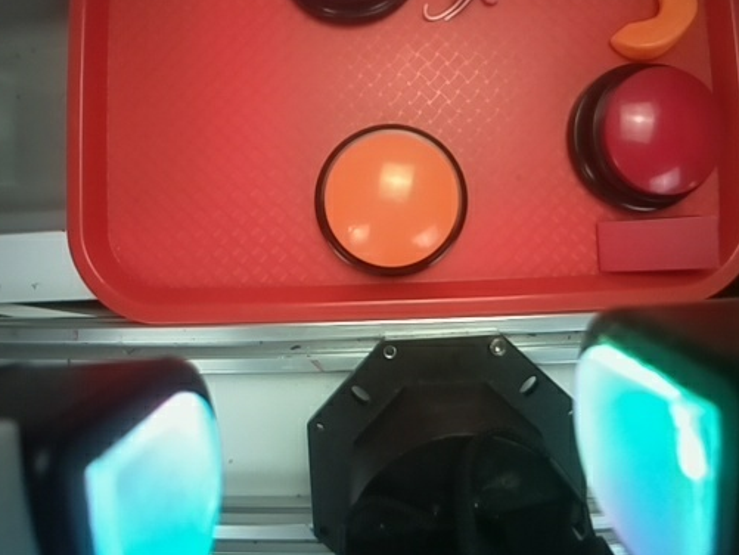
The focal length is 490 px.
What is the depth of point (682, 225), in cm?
28.1
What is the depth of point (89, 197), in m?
0.277
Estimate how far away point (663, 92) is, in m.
0.260
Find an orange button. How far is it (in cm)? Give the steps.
Location: (391, 200)
Edges: (338, 147), (443, 252)
Span in the image = √((443 − 338)² + (252 − 147)²) = 148 px
Real span ≈ 8.0 cm
Depth = focal length × real span ÷ span in the image = 490 × 8.0 ÷ 148 = 26.5 cm
